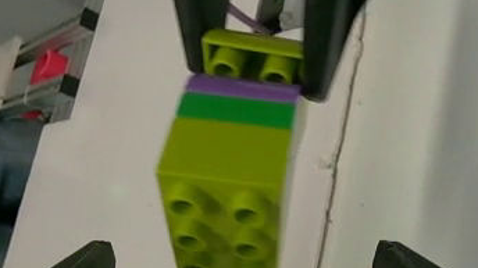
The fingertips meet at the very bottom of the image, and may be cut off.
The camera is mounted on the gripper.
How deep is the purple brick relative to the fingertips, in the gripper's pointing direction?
That'd be 3.9 centimeters.

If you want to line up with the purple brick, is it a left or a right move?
Hmm, left.

